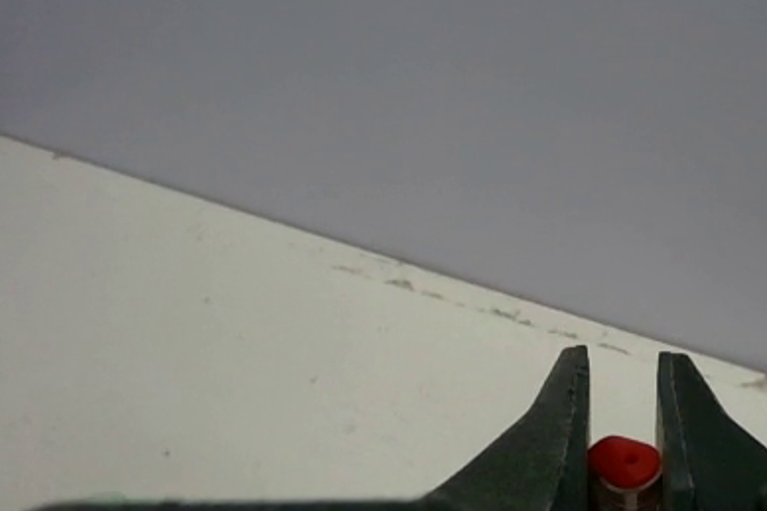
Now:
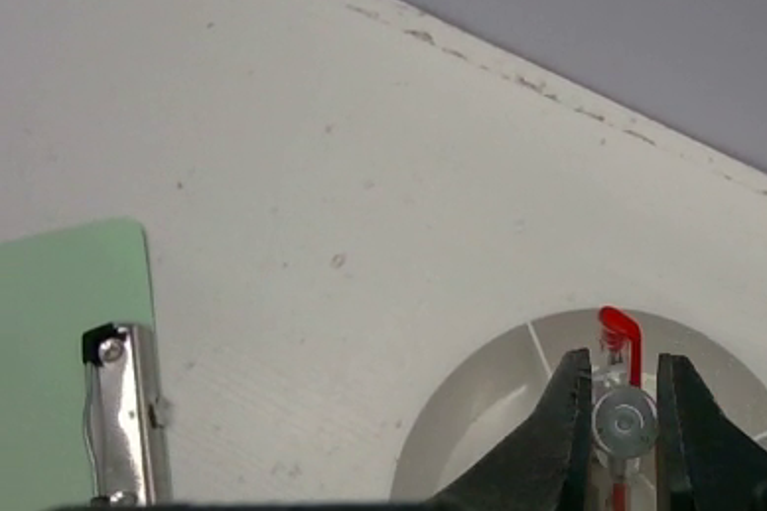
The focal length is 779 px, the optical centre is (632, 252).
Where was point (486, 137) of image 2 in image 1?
[465, 368]
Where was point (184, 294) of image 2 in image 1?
out of view
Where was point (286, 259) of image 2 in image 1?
out of view
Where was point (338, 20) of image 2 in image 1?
[324, 280]
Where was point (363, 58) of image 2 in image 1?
[348, 310]
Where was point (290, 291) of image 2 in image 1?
out of view
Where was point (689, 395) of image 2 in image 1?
on the gripper
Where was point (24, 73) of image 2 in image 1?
[32, 366]
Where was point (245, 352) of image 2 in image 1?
out of view
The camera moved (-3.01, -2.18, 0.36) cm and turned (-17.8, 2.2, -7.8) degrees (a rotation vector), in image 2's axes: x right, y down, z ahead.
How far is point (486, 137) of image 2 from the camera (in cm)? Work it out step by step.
Match in image 1: (465, 368)
Lens distortion: small
With the camera's turn undone = (465, 368) rotated by (17.8, -2.2, 7.8) degrees = (434, 98)
Shift in x = 434 - 486 = -52 px
Pixels from centre = 434 - 632 = -198 px
Depth = (focal length * move right - pixels from centre * move ahead) / shift = (779 * (-3.01) - (-198) * 0.36) / (-52) = (-2344.79 - (-71.28)) / (-52) = -2273.51 / (-52) = 43.7 cm
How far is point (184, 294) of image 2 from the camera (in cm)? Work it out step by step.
Match in image 1: out of view, so can't triangulate
Estimated depth: about 38.0 cm
